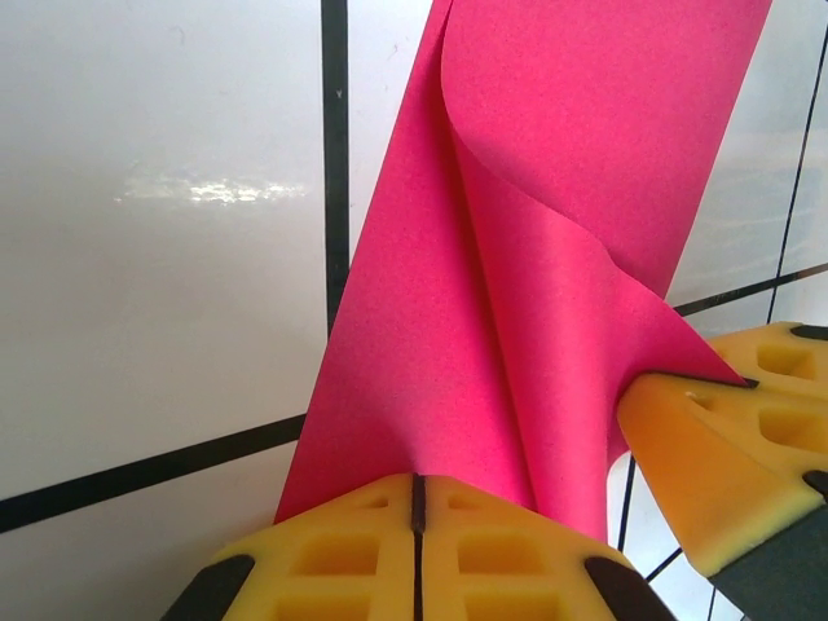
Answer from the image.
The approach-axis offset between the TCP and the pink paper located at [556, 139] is 0.035m.
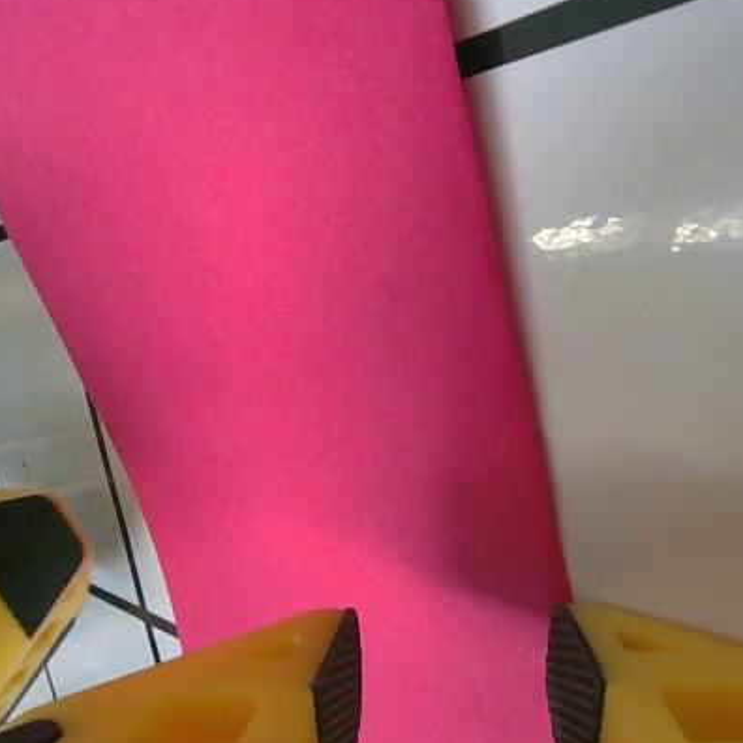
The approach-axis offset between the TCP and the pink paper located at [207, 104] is 0.038m.
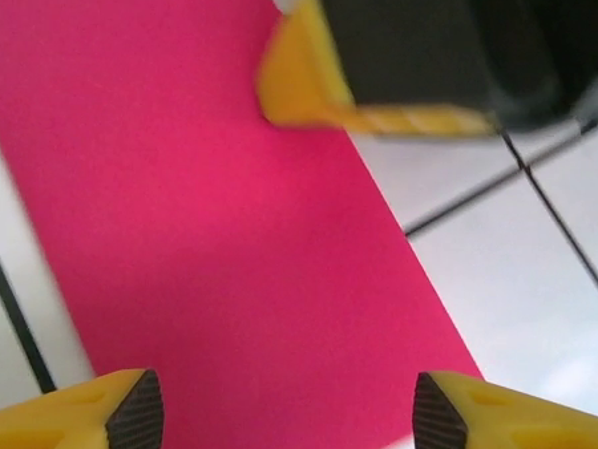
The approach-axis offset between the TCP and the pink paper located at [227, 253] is 0.078m.
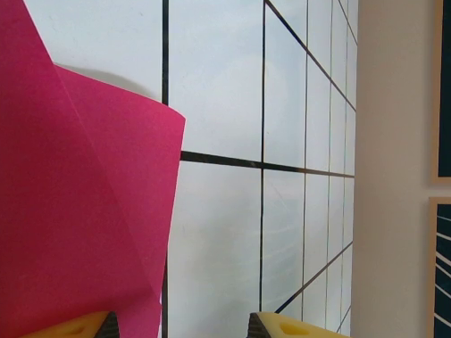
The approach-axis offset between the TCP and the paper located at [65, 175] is 0.012m.
